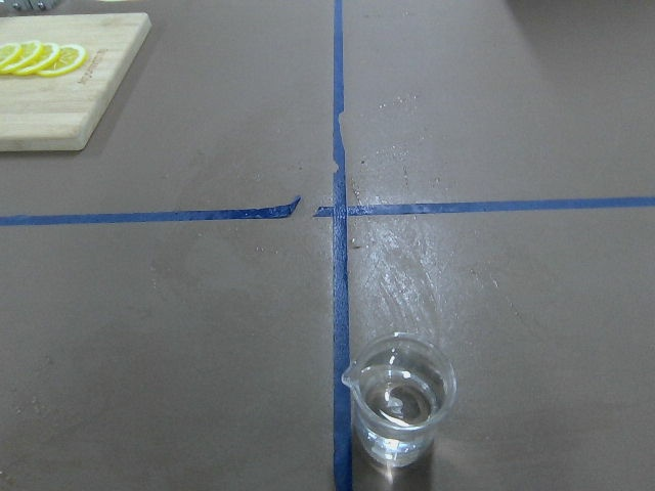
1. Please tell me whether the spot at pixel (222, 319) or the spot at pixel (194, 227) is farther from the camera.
the spot at pixel (194, 227)
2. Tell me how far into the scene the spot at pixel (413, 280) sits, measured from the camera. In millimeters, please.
approx. 336 mm
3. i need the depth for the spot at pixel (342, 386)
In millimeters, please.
approx. 289 mm
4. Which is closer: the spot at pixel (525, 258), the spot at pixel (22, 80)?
the spot at pixel (525, 258)
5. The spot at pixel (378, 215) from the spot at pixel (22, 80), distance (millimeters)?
approx. 404 mm
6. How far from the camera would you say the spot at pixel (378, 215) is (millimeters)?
approx. 377 mm
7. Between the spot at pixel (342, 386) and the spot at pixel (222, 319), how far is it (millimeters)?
approx. 94 mm
